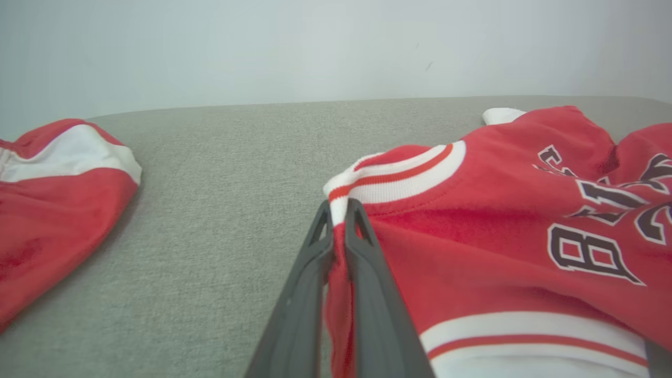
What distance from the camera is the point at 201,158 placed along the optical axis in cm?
22.5

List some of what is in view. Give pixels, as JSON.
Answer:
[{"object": "red-and-white striped band", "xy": [404, 170]}]

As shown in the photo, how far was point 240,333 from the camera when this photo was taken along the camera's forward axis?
127 mm

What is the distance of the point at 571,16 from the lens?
1.478 feet

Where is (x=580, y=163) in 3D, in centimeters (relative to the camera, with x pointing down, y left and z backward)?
(-3.0, -19.6, -19.2)

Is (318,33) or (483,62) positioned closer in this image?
(318,33)

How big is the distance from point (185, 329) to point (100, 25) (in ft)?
1.652

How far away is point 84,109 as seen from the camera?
0.438 m

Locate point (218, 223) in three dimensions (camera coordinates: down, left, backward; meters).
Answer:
(0.016, 0.080, -0.172)

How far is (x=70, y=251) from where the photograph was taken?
137mm

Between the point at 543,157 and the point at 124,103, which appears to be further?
the point at 124,103

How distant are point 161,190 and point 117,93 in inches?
15.42

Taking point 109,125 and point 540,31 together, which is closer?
point 109,125

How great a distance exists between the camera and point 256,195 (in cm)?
19.1

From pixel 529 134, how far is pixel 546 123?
0.039m

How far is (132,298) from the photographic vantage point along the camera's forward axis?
0.137 metres

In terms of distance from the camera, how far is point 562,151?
7.65 inches

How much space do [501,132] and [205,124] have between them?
0.285m
